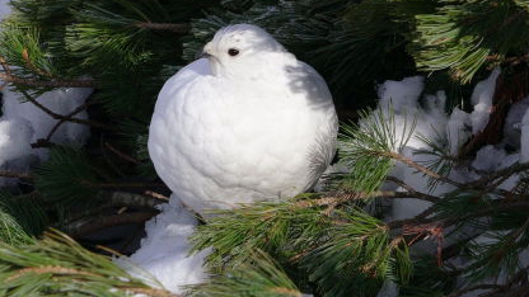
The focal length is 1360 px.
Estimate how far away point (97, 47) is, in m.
1.451
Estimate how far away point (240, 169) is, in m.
1.235
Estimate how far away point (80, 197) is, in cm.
151.7
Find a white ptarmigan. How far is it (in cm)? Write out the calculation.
Pixel: (242, 123)
Opposite edges: (157, 169), (323, 80)
Span in the image = √((323 - 157)² + (169 - 80)²) = 188 px
Physical span ≈ 17.4 cm
Distance from the camera = focal length × physical span / span in the image = 1360 × 17.4 / 188 = 125.9 cm
